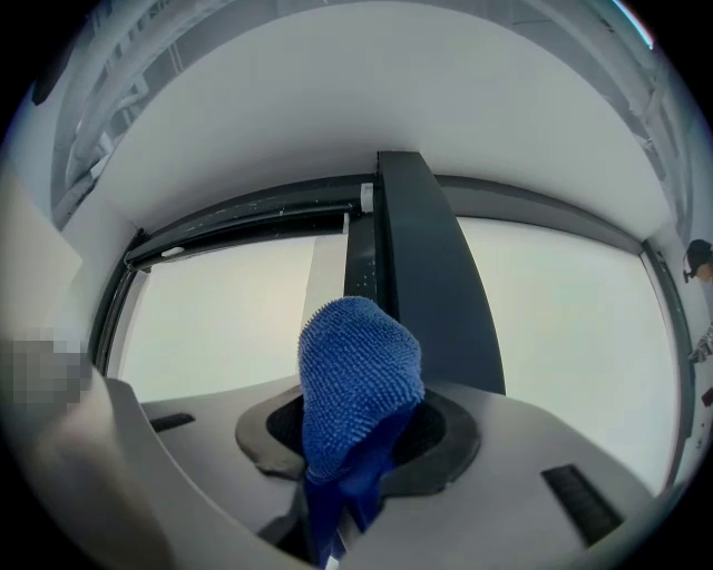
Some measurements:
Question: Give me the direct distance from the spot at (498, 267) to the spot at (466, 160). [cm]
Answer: The distance is about 22.2 centimeters.

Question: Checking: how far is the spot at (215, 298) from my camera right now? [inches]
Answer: I'd say 11.1 inches.

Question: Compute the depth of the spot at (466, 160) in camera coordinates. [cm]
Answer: Estimated at 25.6 centimeters.

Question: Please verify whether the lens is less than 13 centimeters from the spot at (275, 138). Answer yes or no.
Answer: No

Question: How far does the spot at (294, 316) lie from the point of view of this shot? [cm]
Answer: Looks like 25.0 centimeters.

